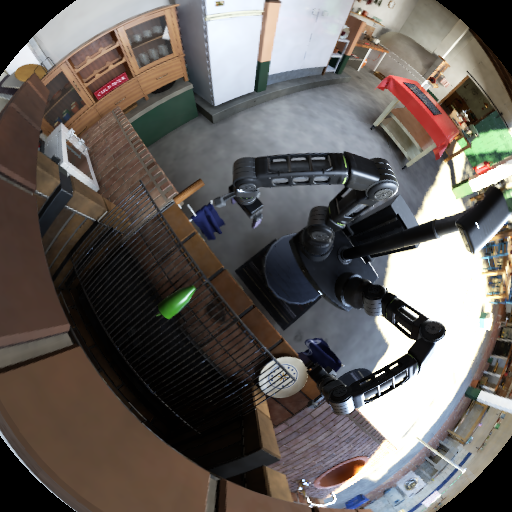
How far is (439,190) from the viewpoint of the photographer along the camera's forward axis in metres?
2.164

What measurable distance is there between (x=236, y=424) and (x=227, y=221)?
1592 millimetres

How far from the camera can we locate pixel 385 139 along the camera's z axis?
214.5 cm

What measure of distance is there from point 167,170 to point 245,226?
1101 millimetres

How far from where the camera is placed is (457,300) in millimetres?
1925

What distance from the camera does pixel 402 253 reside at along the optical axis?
1888 millimetres

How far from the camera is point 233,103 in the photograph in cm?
179.1

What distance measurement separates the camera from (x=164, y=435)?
20.12 inches

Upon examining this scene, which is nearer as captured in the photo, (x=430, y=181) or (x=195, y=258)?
(x=195, y=258)

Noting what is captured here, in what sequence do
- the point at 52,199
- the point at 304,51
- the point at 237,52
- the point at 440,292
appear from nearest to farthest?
the point at 52,199 → the point at 237,52 → the point at 304,51 → the point at 440,292

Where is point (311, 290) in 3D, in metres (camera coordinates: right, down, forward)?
(0.454, 0.282, 1.482)

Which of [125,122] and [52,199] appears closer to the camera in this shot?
[52,199]

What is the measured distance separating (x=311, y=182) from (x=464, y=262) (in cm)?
429.7

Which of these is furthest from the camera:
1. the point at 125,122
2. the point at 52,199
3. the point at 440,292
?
the point at 440,292

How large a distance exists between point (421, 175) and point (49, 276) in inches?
153.67

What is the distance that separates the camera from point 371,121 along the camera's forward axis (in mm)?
2178

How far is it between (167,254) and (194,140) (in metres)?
1.773

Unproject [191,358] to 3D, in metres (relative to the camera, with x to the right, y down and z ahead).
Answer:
(-0.277, 0.440, 0.695)

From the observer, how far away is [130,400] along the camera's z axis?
0.534 meters

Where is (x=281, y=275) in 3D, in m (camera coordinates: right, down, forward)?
(0.202, 0.154, 1.477)

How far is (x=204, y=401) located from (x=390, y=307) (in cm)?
88.6

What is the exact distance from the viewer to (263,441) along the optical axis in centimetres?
34.2

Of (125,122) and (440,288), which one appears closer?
(125,122)
